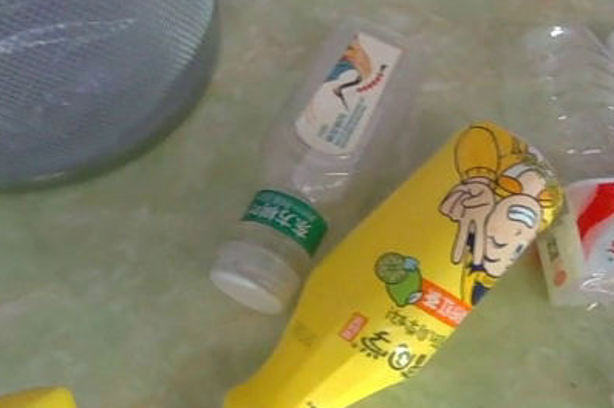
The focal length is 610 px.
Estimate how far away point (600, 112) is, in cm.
32.7
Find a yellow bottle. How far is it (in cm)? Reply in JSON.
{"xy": [404, 302], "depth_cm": 25.8}
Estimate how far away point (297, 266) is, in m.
0.286
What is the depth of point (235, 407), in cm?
25.7
